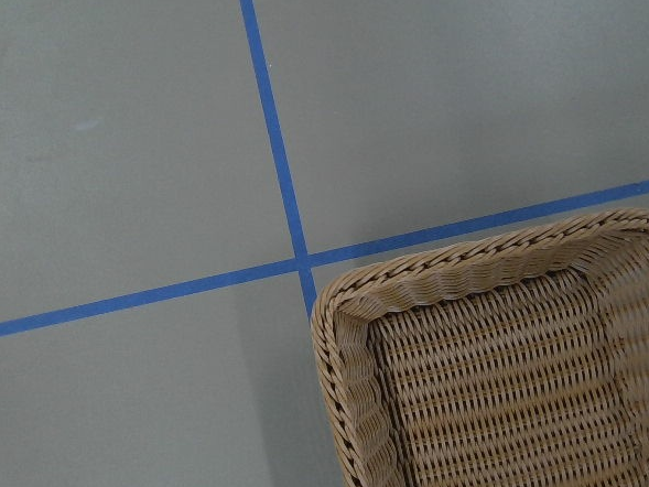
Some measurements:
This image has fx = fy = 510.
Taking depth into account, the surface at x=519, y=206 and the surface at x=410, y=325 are 127 millimetres apart.
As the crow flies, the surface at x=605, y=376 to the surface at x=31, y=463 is 428 millimetres.
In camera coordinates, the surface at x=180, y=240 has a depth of 395 millimetres.
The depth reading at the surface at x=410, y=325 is 377 millimetres.
